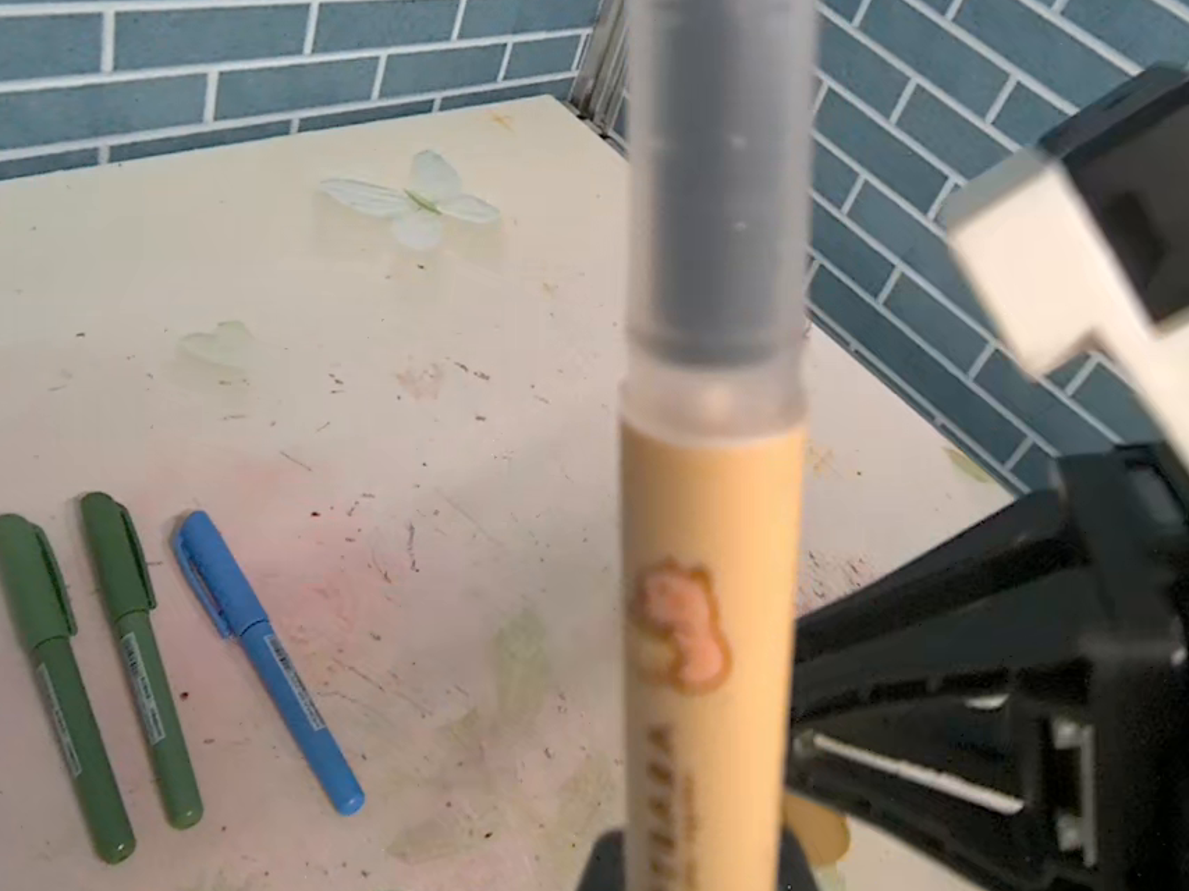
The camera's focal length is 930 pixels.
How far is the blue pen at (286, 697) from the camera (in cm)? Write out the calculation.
True size ≈ 13.6 cm
Edges: (182, 523), (356, 812)
Size in pixels = √((356 − 182)² + (812 − 523)²) = 337 px
Depth = focal length × true size ÷ size in pixels = 930 × 13.6 ÷ 337 = 37.5 cm
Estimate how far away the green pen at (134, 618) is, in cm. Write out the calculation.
True size ≈ 13.6 cm
Edges: (100, 493), (191, 824)
Size in pixels = √((191 − 100)² + (824 − 493)²) = 343 px
Depth = focal length × true size ÷ size in pixels = 930 × 13.6 ÷ 343 = 36.9 cm
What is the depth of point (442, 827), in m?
0.36
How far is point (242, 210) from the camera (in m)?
0.56
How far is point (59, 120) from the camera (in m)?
0.52
